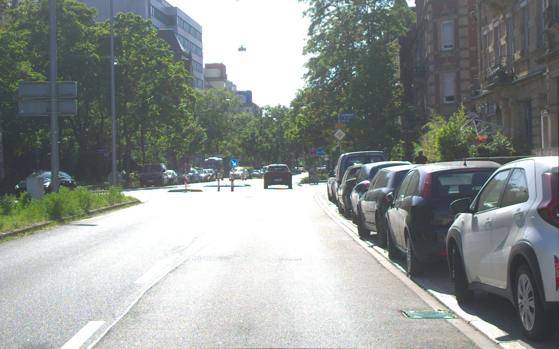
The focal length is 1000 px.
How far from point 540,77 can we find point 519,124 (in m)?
6.03

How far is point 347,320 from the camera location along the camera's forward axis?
9.90 metres

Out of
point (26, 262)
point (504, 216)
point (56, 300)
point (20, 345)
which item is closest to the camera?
point (20, 345)

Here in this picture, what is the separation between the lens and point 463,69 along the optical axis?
66828 mm

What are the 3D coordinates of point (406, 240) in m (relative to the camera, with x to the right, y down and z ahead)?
(1.85, 1.00, 14.37)

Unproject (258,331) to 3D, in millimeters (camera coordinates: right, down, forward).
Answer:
(-180, 1459, 9130)

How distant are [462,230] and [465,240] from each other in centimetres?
26

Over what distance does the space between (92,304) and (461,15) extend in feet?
193

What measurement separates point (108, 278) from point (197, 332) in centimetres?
441

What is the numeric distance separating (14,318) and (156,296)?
210 cm

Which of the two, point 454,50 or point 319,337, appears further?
point 454,50

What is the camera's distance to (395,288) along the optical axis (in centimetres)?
1246

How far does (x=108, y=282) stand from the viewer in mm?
12998

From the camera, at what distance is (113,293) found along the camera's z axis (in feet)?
38.5

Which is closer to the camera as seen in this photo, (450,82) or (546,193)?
(546,193)

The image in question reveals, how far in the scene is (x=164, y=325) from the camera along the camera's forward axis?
9351mm

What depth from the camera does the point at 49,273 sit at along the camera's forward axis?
44.8 feet

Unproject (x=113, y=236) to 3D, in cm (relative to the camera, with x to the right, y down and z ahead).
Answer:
(-347, 136, 2108)

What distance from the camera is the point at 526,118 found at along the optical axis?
40.9m

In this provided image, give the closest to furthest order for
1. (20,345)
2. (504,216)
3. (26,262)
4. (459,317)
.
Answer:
(20,345) → (504,216) → (459,317) → (26,262)

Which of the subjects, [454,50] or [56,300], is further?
[454,50]

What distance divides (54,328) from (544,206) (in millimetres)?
4510

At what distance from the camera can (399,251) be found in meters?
15.4
